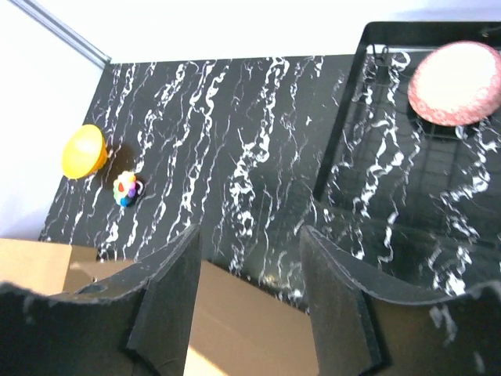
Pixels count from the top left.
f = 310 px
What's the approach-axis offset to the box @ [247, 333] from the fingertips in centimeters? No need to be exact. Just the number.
2
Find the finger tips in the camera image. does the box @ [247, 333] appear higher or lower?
lower
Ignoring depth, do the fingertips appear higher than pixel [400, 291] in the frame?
yes
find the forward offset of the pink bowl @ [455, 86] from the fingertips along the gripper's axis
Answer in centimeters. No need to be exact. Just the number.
26
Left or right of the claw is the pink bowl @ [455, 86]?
right
